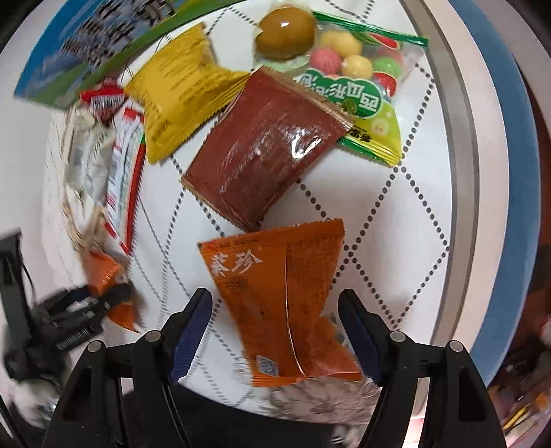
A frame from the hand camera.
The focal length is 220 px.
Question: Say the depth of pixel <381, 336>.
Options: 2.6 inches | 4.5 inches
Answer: 2.6 inches

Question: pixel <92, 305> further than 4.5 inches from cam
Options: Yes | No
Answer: Yes

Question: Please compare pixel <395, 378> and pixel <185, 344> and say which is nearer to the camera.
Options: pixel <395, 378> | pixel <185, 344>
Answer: pixel <395, 378>

